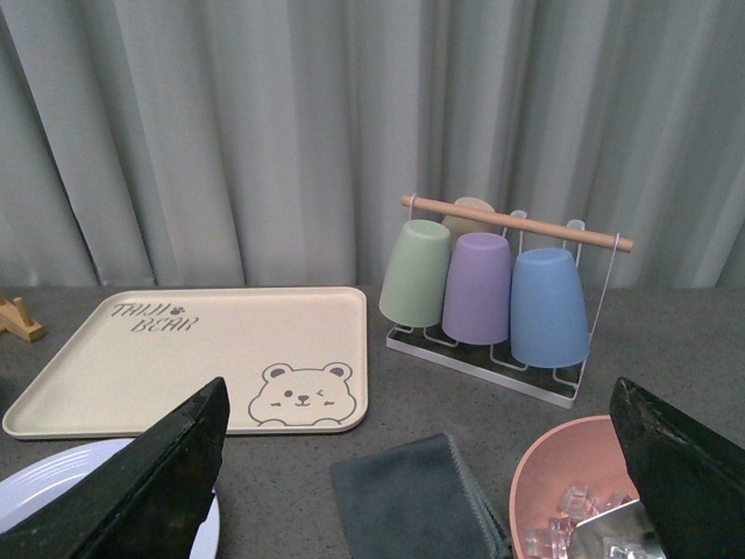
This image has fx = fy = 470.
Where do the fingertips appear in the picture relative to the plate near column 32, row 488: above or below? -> above
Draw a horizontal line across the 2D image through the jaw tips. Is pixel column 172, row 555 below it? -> yes
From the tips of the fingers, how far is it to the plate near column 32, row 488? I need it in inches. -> 17.4
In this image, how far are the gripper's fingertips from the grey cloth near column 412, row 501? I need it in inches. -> 13.3
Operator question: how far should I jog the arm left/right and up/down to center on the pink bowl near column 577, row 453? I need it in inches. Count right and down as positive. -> (6.0, 8.9)
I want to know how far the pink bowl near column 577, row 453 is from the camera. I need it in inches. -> 14.2
